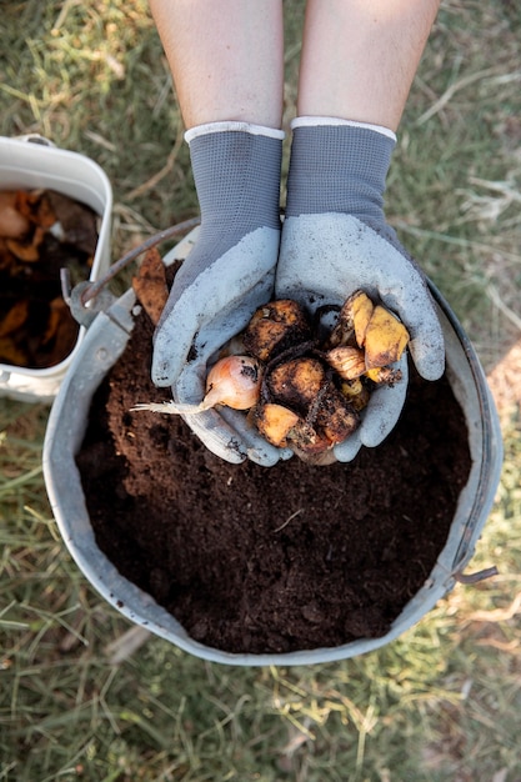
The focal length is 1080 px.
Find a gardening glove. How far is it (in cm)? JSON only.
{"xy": [223, 275], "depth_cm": 68.6}
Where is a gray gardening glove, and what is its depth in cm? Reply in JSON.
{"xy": [352, 250], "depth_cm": 69.1}
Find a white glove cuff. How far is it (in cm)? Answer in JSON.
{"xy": [340, 121], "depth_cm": 70.5}
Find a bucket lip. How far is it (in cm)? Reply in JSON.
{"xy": [295, 656], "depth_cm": 74.3}
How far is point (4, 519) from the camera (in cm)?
90.1
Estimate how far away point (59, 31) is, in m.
0.927
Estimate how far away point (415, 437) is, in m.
0.775
